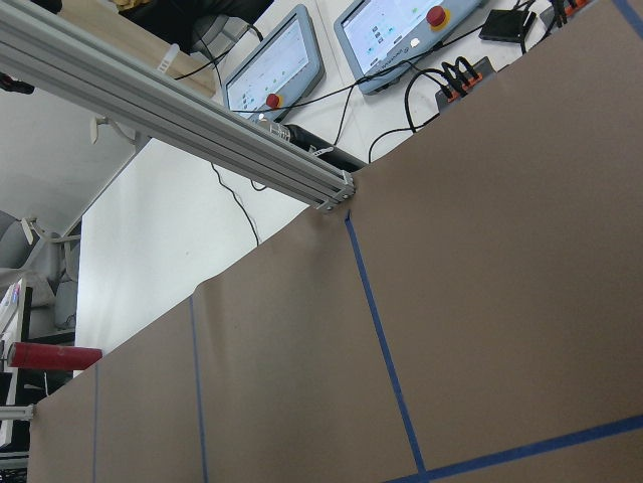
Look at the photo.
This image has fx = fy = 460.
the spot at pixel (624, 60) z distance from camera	46.9 cm
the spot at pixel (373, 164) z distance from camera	66.2 cm
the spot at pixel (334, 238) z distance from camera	68.2 cm
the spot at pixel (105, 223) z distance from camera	154.1 cm
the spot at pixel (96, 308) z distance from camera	143.2 cm
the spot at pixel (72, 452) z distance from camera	109.1 cm
